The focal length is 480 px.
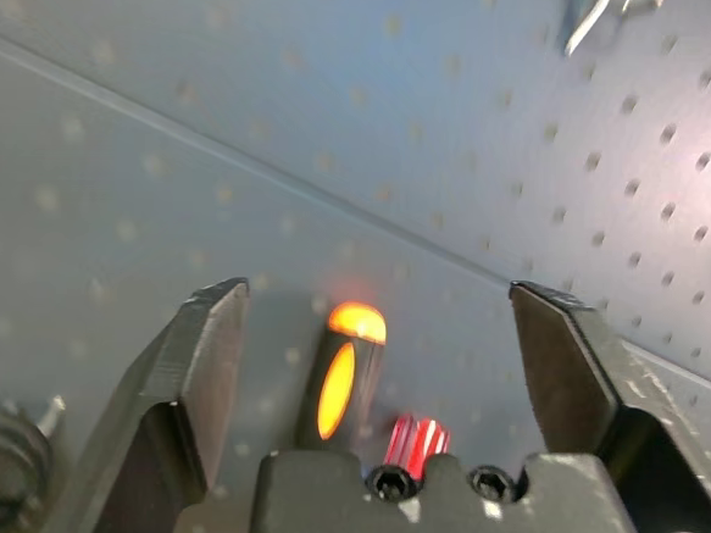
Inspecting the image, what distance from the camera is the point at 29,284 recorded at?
0.16m

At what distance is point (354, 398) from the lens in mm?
169

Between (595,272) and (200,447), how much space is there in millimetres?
188

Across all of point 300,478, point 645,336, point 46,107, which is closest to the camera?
point 300,478

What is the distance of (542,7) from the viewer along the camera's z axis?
166mm

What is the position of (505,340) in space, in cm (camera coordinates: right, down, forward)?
(6.8, 3.4, 21.8)

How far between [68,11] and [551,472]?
0.16 meters

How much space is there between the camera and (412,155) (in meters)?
0.17

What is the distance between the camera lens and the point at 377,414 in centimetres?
21.3

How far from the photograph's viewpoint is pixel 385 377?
208mm

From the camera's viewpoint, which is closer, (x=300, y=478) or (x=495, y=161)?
(x=300, y=478)

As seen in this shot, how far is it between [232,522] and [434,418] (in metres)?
0.10

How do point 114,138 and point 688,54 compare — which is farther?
point 688,54

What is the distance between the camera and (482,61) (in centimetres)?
16.8

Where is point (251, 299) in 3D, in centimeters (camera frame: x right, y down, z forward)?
(-3.9, 1.2, 17.8)

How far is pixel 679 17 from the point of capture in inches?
7.06

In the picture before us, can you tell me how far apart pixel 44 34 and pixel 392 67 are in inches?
4.10

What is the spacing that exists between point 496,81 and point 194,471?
0.16 m

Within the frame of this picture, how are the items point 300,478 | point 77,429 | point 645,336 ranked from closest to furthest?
point 300,478 < point 77,429 < point 645,336

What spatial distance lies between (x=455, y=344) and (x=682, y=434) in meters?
0.14

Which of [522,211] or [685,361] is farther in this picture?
[685,361]

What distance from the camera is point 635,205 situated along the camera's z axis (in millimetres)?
204

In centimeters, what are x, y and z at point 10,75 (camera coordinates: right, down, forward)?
(-9.9, -5.5, 13.5)
